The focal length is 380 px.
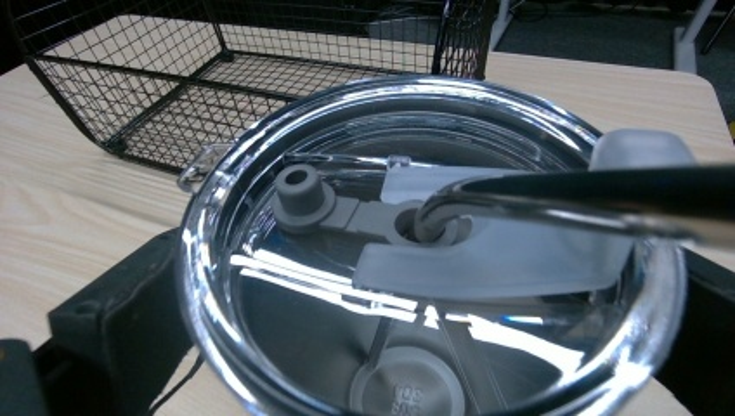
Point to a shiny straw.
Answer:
[607,196]

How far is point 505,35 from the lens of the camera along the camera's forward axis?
69.40 inches

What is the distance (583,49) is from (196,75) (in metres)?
1.718

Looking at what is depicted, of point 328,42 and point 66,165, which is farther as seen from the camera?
point 328,42

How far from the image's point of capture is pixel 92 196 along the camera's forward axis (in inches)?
12.97

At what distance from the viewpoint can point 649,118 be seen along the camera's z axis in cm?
35.1

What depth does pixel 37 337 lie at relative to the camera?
0.802ft

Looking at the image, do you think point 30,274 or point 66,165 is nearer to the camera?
point 30,274

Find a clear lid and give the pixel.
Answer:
[434, 260]

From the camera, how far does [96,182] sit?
0.341 meters

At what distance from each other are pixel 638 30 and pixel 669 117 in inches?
71.12

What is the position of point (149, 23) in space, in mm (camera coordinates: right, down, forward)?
(-345, -293, 595)

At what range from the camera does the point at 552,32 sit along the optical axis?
1758 mm

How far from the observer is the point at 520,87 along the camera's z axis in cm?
39.9

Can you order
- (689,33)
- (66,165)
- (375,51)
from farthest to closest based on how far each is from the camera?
(689,33)
(375,51)
(66,165)

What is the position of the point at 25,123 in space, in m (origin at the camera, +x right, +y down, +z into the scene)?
(-0.378, -0.093, 0.414)

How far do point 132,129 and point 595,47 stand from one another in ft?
6.133

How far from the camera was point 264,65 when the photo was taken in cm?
47.9

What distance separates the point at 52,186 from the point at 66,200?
31 mm
